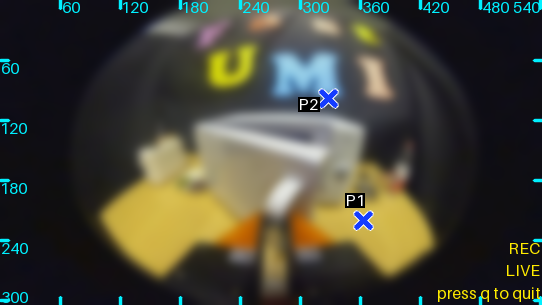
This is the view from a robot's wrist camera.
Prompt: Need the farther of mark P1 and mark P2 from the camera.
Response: mark P2

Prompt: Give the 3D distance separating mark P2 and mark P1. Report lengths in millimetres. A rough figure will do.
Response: 575

